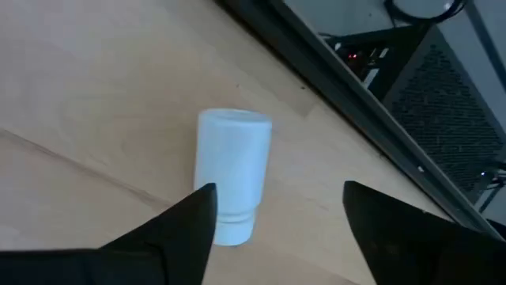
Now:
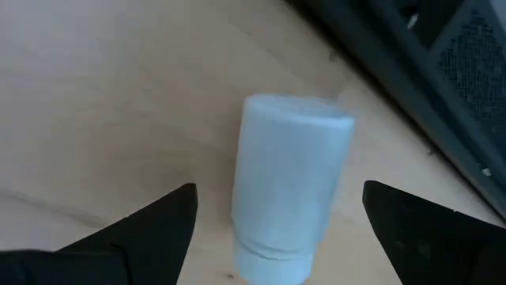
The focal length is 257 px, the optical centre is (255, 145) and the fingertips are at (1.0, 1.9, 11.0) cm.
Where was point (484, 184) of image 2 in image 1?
[418, 177]
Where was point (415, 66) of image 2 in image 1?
[357, 95]
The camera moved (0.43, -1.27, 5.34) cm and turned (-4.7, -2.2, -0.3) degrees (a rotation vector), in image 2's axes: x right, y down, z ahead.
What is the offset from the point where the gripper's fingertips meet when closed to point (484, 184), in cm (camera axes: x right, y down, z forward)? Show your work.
Same point in image 1: (418, 177)
Lens distortion: small
Without the rotation = (418, 177) rotated by (4.7, 2.2, 0.3) degrees = (431, 157)
Disparity in x = 431 - 484 = -53 px
Pixels from centre = 431 - 255 = 176 px
Depth = (focal length * move right - pixels from centre * move ahead) / disparity = (257 * 0.43 - 176 * 5.34) / (-53) = (110.51 - 939.84) / (-53) = -829.33 / (-53) = 15.6 cm
Right of the camera: about 14.1 cm
Down from the camera: about 2.4 cm
From the fingertips = (right, down, depth) - fingertips = (14.1, 2.4, 15.6) - (1.0, 1.9, 11.0) = (13.1, 0.5, 4.6) cm
Is that point where the fingertips would close? no
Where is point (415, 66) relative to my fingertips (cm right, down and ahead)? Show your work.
Same point in image 1: (357, 95)
Lens distortion: small
Without the rotation = (357, 95) rotated by (4.7, 2.2, 0.3) degrees = (371, 72)
Disparity in x = 371 - 415 = -44 px
Pixels from centre = 371 - 255 = 116 px
Depth = (focal length * move right - pixels from centre * move ahead) / disparity = (257 * 0.43 - 116 * 5.34) / (-44) = (110.51 - 619.44) / (-44) = -508.93 / (-44) = 11.6 cm
Right of the camera: about 7.4 cm
Down from the camera: about -3.6 cm
From the fingertips = (right, down, depth) - fingertips = (7.4, -3.6, 11.6) - (1.0, 1.9, 11.0) = (6.4, -5.5, 0.6) cm
Is that point where the fingertips would close? no
